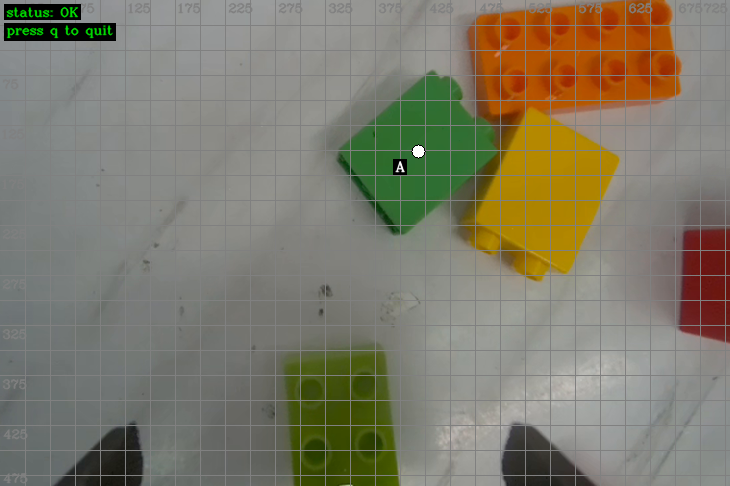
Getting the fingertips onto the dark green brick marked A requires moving 2.8 cm to the right, 4.0 cm up and 6.4 cm forward.
